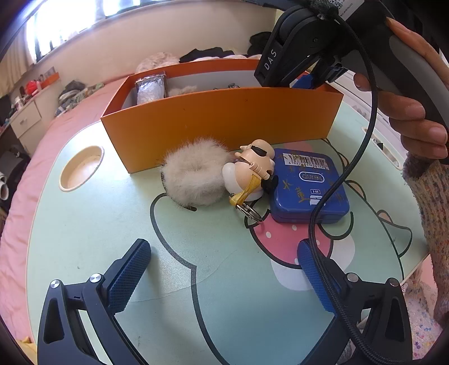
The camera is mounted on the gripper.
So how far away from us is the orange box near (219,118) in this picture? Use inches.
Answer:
Around 5.3 inches
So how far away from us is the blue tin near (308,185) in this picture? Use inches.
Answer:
Around 4.7 inches
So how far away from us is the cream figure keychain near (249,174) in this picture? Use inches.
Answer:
Around 4.4 inches
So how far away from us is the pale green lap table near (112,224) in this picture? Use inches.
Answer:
Around 4.8 inches
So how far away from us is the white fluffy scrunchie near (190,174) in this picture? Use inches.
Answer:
Around 4.7 inches
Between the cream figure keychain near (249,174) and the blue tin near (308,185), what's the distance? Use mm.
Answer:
Around 47 millimetres
